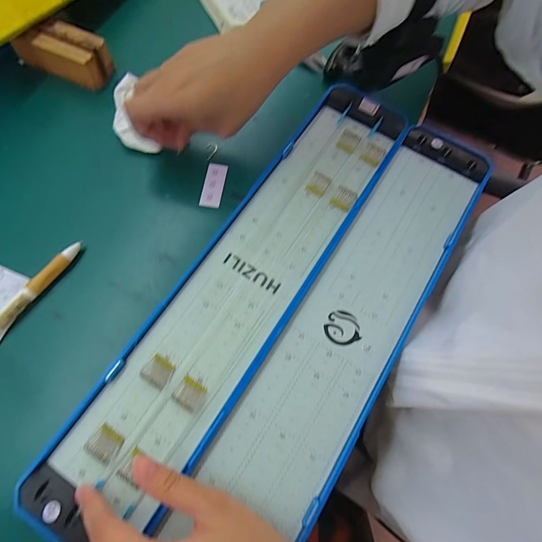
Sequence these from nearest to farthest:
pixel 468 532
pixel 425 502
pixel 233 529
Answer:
pixel 233 529, pixel 468 532, pixel 425 502

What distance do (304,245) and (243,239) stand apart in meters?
0.05

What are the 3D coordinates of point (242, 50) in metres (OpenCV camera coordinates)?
(-0.022, -0.162, 0.260)

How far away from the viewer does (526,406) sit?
18.6 cm

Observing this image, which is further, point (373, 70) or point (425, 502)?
point (373, 70)

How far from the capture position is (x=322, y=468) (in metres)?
0.22

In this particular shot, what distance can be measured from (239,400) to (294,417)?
0.04m

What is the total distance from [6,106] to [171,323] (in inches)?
11.38

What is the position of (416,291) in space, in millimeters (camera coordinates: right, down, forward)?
(122, 19, 285)

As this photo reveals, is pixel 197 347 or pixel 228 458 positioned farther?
pixel 197 347

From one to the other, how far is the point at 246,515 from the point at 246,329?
124mm

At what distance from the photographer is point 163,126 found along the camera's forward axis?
28.2 centimetres

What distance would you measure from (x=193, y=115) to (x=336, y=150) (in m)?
0.14

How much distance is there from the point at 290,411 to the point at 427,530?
0.13 m

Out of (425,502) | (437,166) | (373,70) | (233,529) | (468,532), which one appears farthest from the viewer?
(437,166)

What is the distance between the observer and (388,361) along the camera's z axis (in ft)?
0.85

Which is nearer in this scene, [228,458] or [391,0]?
[228,458]

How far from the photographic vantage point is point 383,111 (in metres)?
0.36

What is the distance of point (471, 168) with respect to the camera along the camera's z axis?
34.3 centimetres

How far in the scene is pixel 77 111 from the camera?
36.7 cm

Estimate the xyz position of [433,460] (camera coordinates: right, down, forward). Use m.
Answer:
(0.127, 0.150, 0.256)

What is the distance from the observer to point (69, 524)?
19.0 cm

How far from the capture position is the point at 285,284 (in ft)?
0.91
